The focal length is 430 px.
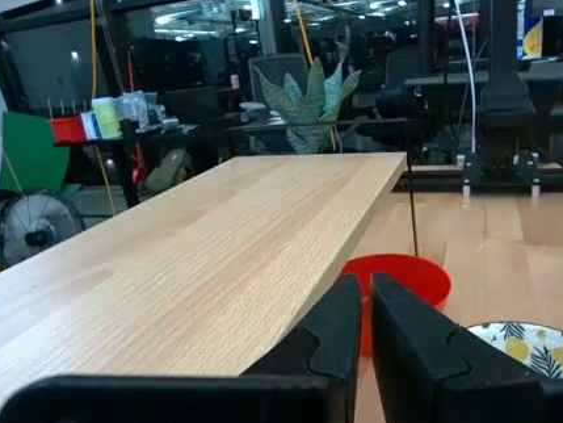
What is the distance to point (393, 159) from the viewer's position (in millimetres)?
411

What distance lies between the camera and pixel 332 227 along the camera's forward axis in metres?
0.267

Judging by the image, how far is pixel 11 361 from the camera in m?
0.189

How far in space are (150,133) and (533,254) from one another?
9.038 feet

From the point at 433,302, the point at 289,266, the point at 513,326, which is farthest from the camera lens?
the point at 433,302

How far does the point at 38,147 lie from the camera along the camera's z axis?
3.280 metres

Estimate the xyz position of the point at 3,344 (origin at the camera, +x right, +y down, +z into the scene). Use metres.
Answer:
(-0.125, 0.061, 0.204)

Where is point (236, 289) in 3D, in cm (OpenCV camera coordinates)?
(-2.1, 3.9, 21.3)

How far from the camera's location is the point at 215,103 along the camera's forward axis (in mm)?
3003

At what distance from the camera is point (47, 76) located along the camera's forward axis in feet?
14.216

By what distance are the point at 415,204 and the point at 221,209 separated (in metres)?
0.448

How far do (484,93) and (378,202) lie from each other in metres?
0.429

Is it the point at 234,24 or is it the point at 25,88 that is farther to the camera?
the point at 25,88

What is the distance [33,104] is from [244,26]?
2376 millimetres

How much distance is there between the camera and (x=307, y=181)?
37.8cm

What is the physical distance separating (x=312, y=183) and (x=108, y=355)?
23.0cm

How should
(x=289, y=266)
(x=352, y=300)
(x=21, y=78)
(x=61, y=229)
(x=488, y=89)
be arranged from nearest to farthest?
(x=352, y=300)
(x=289, y=266)
(x=488, y=89)
(x=61, y=229)
(x=21, y=78)

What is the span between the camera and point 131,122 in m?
3.000

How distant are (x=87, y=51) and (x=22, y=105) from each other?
95.5 centimetres

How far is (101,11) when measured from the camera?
3.746 m

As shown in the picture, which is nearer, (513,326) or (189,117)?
(513,326)

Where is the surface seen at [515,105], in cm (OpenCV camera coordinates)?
(35.9, -16.3, 61.9)

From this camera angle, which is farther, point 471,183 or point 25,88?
point 25,88
